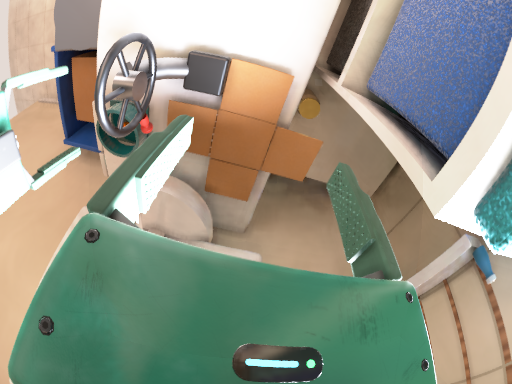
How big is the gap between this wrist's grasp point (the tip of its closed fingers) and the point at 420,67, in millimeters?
294

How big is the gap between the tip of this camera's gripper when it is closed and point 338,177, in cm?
5.4

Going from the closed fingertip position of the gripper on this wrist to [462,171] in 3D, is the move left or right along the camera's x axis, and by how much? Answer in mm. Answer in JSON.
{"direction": "right", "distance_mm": 169}

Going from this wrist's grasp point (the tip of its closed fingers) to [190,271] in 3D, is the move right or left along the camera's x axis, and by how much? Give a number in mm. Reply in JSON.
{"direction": "left", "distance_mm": 21}

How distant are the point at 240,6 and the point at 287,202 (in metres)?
0.923

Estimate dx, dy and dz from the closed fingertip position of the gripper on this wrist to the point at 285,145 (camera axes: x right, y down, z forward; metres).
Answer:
(0.076, -0.102, 0.436)

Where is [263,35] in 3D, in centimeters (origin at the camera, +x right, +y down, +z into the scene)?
(1.7, -36.2, 40.0)

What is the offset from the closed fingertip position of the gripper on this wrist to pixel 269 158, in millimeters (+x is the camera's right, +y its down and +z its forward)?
(33, -70, 469)

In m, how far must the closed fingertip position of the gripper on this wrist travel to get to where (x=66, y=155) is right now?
0.263

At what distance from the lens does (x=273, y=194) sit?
113.1 centimetres

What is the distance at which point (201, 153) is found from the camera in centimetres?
61.1

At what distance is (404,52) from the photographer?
0.244 metres

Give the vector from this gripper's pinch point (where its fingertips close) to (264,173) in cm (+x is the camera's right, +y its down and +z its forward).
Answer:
(2.1, -3.1, 53.1)

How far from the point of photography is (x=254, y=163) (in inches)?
24.78

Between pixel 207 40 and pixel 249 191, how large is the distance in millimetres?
474

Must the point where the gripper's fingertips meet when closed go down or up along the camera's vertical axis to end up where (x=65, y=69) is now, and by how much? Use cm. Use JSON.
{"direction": "up", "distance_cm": 12.4}

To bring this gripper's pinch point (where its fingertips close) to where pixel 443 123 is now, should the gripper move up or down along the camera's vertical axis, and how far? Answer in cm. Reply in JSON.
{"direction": "up", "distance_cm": 5.5}

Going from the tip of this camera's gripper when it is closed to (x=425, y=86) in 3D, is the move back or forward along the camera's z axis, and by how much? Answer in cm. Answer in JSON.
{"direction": "forward", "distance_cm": 6.1}

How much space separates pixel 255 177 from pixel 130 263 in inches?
24.68

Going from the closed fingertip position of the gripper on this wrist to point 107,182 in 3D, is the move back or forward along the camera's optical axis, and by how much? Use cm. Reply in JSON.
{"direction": "back", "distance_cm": 7.6}
